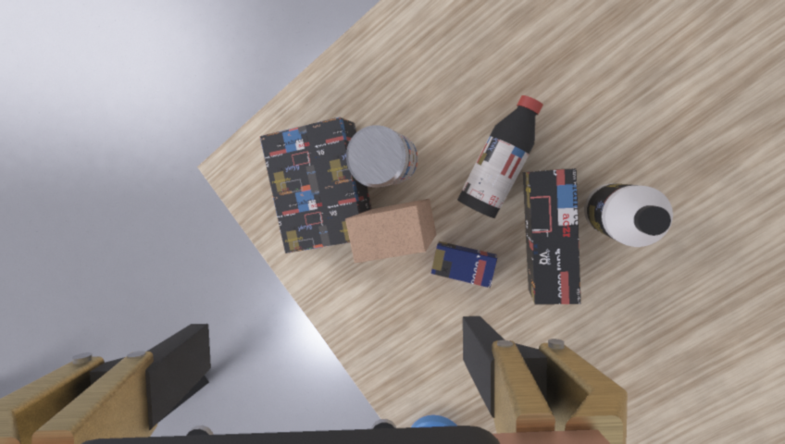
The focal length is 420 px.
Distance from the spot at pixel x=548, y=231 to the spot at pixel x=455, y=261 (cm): 12.9
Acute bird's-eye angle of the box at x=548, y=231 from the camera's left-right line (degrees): 85
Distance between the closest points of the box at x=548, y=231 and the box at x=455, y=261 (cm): 4.1
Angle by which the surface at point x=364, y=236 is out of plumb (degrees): 90
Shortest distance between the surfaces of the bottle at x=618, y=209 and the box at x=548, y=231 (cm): 2.3
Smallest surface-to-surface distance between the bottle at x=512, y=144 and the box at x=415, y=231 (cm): 4.0
